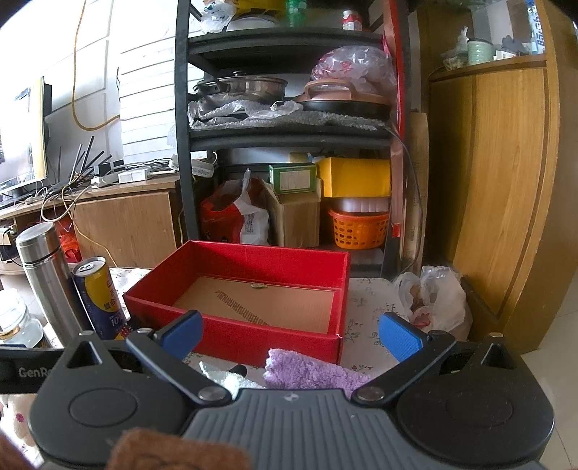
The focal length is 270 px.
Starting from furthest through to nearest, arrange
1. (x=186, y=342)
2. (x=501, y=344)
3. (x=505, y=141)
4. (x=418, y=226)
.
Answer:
(x=418, y=226) → (x=505, y=141) → (x=186, y=342) → (x=501, y=344)

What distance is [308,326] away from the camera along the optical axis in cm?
35.6

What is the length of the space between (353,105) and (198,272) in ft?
1.65

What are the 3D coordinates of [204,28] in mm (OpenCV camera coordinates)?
(-258, -664, 563)

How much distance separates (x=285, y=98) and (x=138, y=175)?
505 mm

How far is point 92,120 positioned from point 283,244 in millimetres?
1040

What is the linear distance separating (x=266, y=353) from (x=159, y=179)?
0.64 meters

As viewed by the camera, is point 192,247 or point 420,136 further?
point 420,136

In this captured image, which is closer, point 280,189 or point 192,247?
point 192,247

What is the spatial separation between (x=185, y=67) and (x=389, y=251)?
73.1cm

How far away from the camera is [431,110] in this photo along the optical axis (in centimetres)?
80.7

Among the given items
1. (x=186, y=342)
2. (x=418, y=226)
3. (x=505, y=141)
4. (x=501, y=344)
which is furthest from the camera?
(x=418, y=226)

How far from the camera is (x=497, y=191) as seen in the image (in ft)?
1.71

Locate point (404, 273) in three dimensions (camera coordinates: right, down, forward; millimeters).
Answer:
(322, 63, 719)

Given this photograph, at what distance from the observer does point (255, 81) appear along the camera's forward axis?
0.58 m

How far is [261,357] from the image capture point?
0.28 metres

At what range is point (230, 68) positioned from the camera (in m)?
0.79

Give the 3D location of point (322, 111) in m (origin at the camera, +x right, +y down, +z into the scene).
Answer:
(0.075, -0.331, 0.575)

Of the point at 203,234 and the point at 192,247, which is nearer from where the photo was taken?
the point at 192,247

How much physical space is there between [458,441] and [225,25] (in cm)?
89.3

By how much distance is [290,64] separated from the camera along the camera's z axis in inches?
29.23

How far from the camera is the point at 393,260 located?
29.06 inches

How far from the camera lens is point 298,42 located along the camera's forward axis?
49.3 cm
